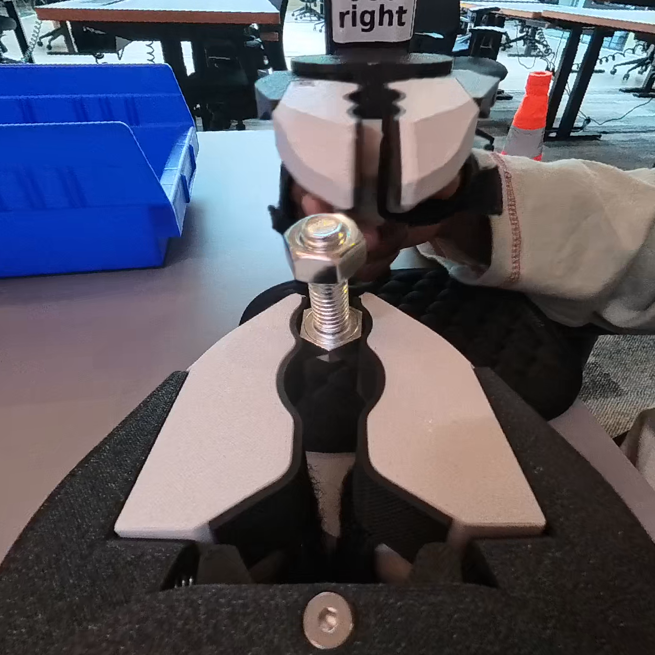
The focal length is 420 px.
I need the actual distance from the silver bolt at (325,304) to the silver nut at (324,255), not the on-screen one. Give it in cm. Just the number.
1.7
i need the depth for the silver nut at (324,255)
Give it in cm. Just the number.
8.8
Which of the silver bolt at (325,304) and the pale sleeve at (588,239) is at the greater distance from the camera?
pale sleeve
